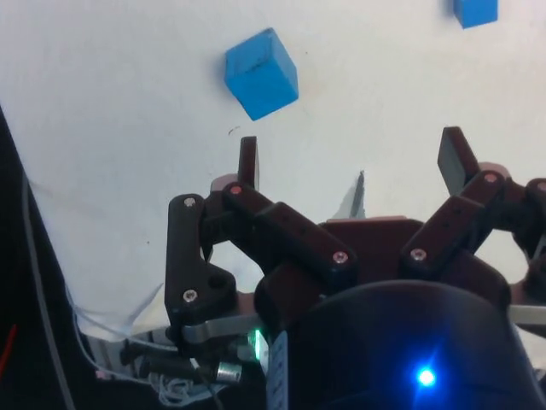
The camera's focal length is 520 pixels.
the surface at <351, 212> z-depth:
63.5 cm
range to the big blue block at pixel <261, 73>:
43.8 cm
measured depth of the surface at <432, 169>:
58.8 cm
